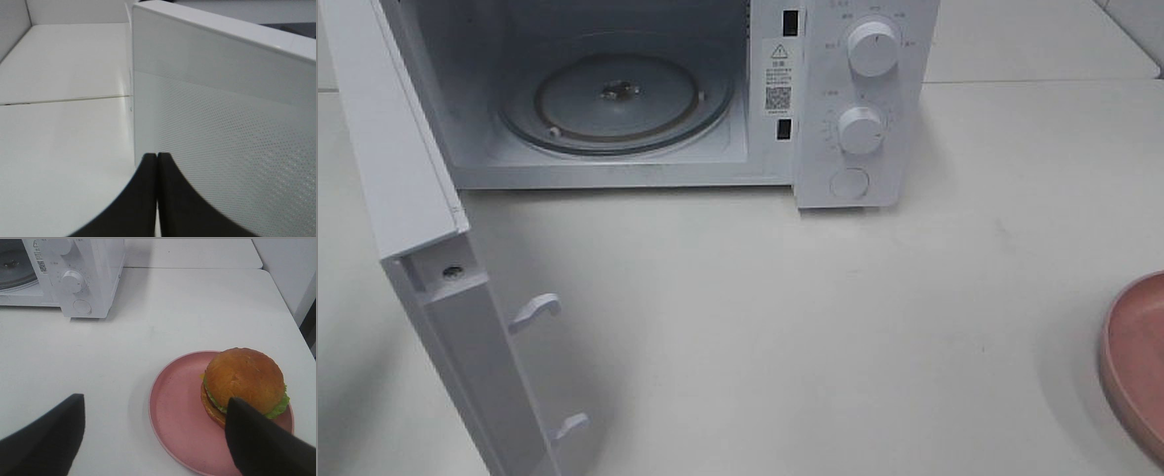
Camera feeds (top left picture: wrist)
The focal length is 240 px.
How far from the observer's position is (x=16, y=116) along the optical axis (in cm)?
49.3

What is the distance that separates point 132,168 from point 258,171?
0.243 meters

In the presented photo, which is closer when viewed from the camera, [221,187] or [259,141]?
[259,141]

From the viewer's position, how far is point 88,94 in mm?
554

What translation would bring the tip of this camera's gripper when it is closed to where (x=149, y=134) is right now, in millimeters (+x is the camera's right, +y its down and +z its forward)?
(-9, -1, 151)

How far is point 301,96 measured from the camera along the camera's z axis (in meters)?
0.127

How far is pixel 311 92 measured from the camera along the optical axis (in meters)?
0.123

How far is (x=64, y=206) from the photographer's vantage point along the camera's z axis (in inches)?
12.88

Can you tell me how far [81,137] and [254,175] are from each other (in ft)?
1.110

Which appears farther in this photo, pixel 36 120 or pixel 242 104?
pixel 36 120

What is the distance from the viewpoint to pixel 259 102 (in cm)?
14.7

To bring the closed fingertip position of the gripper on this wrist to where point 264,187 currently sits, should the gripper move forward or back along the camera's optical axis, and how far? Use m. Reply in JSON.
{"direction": "forward", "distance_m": 0.047}

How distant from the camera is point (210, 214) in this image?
0.069m

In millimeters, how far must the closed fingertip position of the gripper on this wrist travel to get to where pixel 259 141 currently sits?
76

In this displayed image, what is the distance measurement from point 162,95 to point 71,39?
2.300 ft

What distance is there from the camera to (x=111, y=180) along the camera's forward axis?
0.360 m

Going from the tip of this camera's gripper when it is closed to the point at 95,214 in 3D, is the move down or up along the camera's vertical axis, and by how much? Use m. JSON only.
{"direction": "down", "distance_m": 0.106}

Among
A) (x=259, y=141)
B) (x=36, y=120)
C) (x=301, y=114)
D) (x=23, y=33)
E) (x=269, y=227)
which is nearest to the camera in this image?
(x=301, y=114)

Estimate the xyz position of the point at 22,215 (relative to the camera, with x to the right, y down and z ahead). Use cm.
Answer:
(-17.3, 13.9, 31.7)

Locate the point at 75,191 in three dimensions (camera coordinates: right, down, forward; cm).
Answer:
(-11.5, 11.8, 34.6)

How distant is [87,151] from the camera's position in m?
0.410

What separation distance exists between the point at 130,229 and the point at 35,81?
2.041 feet

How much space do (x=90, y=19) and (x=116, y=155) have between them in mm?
670

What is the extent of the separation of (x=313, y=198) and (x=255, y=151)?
4.1 centimetres

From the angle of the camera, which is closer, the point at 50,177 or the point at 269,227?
the point at 269,227

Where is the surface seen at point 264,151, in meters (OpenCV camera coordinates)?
(0.069, 0.028, 0.157)

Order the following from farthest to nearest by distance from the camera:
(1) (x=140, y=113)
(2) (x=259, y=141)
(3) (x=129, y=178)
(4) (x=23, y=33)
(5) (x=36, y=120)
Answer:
1. (4) (x=23, y=33)
2. (5) (x=36, y=120)
3. (3) (x=129, y=178)
4. (1) (x=140, y=113)
5. (2) (x=259, y=141)
